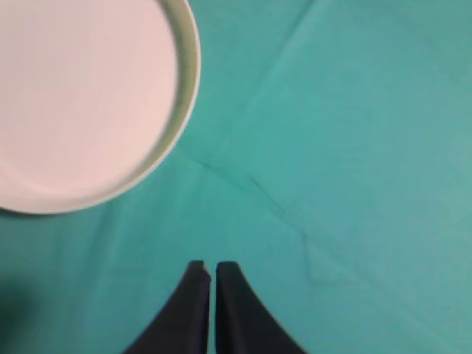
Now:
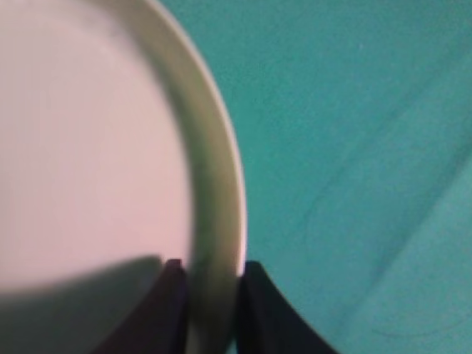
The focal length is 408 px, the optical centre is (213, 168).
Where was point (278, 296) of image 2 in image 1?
on the gripper
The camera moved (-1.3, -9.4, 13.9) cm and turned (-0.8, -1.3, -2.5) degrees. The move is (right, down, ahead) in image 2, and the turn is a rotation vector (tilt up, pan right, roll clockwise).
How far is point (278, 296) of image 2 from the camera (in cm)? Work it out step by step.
Same point in image 1: it moves with the camera, so can't triangulate
Depth by eye ≈ 9.3 cm
